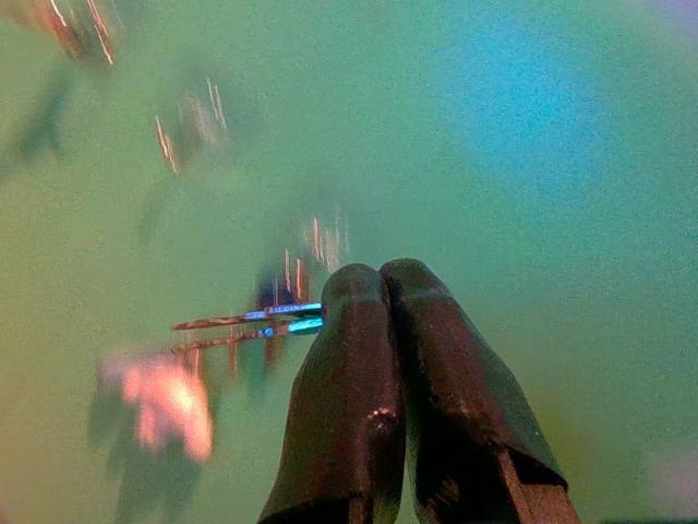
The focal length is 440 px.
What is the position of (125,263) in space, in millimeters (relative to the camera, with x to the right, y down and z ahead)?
(-124, 4, 246)

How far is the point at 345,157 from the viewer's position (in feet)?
0.649

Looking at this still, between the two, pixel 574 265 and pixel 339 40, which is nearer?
pixel 574 265

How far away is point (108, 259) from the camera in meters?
0.251

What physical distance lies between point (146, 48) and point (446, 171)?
0.179 m

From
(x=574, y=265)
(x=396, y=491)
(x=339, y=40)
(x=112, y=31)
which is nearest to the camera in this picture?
(x=396, y=491)

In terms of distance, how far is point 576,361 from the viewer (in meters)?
0.165

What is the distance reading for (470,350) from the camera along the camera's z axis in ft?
0.221

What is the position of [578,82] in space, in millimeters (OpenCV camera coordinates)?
(86, -65, 164)

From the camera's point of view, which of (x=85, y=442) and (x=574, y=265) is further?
(x=85, y=442)

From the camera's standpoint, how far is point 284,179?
0.687 ft

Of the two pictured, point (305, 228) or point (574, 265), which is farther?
point (305, 228)

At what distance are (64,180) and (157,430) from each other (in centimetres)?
15.7

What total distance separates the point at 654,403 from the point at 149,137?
0.260 metres

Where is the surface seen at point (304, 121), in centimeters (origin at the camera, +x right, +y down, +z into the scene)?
(-2.0, -6.2, 20.5)

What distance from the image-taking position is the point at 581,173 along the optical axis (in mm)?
164

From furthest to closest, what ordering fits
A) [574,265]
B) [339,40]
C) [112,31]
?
[112,31]
[339,40]
[574,265]

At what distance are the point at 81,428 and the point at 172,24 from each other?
9.21 inches

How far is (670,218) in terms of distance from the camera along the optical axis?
155mm

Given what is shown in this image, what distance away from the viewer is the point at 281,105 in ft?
0.690

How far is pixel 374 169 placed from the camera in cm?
19.3

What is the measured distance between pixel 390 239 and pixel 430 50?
8.0 centimetres

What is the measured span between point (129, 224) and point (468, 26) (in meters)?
0.198
